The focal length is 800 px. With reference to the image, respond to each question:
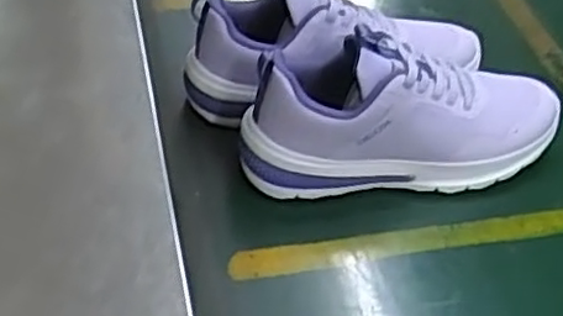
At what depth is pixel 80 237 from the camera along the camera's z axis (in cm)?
58.0

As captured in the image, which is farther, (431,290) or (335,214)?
(335,214)

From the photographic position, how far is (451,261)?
63.1 cm

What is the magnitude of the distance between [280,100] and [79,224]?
18.0 cm

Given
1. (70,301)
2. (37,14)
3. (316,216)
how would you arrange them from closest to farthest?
(70,301) < (316,216) < (37,14)

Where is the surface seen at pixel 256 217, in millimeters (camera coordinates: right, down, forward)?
(-21, 49, 657)

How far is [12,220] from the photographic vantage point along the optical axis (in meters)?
0.596

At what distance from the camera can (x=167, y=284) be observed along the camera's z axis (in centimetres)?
56.9

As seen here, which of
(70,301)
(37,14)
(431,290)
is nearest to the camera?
(70,301)

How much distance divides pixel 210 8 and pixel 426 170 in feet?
0.733

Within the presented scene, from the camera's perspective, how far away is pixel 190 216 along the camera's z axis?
651mm

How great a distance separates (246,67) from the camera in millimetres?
680

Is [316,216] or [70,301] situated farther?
[316,216]

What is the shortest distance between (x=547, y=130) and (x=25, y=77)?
18.73 inches

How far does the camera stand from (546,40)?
2.702ft

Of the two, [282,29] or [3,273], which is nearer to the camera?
[3,273]

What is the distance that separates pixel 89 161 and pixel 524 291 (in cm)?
35.2

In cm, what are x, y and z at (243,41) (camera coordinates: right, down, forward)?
(-3.2, -9.9, 67.5)

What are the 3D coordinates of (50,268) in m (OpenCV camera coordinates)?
(-0.165, 0.079, 0.564)

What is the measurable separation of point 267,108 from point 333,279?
5.63 inches

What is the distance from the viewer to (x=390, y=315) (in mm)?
595

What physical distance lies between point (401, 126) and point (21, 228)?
30.0 centimetres

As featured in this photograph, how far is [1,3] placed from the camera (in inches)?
35.10
